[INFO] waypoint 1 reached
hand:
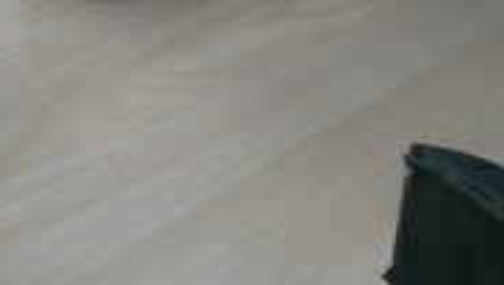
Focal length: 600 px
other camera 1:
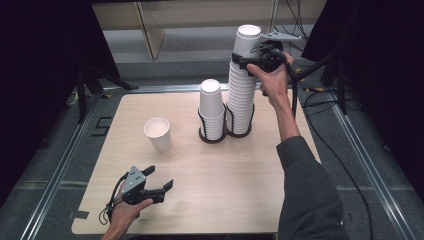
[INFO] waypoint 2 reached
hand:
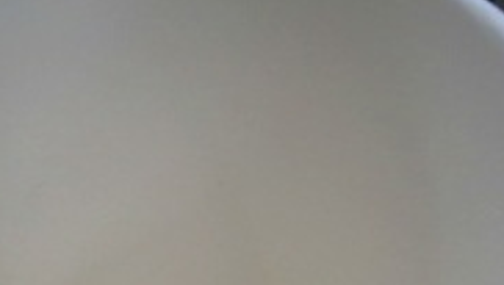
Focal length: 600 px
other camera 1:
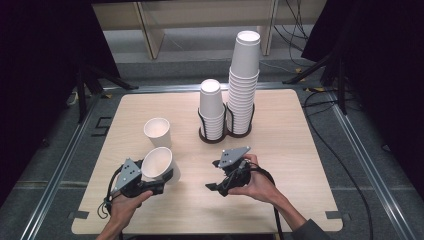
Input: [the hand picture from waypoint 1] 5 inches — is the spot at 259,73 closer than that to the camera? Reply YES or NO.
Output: NO
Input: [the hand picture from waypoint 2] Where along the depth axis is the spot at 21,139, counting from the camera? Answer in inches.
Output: Around 3.7 inches
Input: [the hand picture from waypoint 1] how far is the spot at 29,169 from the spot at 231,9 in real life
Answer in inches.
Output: Around 5.6 inches
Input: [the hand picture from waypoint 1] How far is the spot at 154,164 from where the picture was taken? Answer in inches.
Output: Around 8.2 inches
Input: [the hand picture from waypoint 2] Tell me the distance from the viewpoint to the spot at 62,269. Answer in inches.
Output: Around 4.6 inches
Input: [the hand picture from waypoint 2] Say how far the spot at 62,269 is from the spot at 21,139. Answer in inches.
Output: Around 1.4 inches
